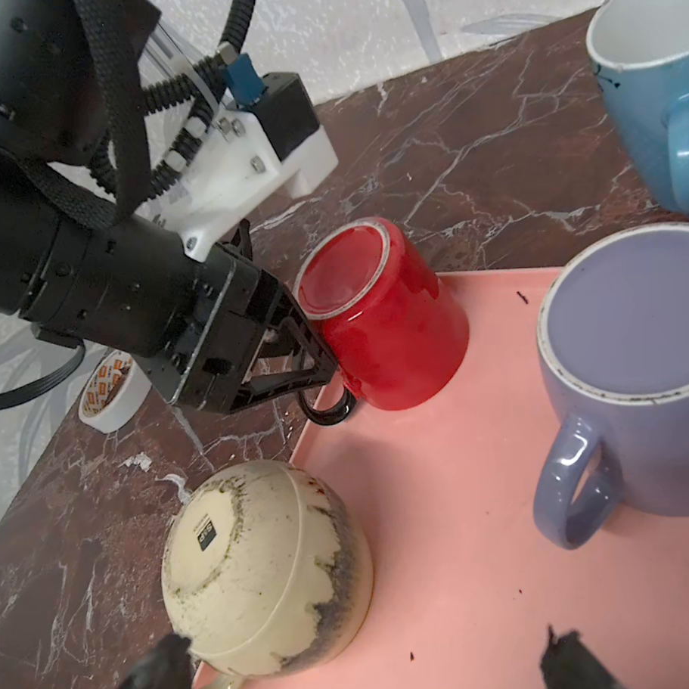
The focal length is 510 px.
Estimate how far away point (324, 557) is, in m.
0.245
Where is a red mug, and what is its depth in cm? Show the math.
Position in the image: (387, 314)
Opposite edges: (330, 235), (435, 393)
Apparent span = sqrt((435 - 330)**2 + (393 - 235)**2) = 190 px
Physical span ~ 11.3 cm
Distance = focal length * physical span / apparent span = 510 * 11.3 / 190 = 30.3 cm
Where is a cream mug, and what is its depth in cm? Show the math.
Position in the image: (266, 553)
Opposite edges: (167, 615), (357, 526)
Apparent span = sqrt((357 - 167)**2 + (615 - 526)**2) = 210 px
Physical span ~ 9.8 cm
Distance = focal length * physical span / apparent span = 510 * 9.8 / 210 = 23.8 cm
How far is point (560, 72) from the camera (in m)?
0.420
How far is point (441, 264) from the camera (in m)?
0.390
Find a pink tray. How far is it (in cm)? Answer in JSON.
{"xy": [679, 597], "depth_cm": 20.7}
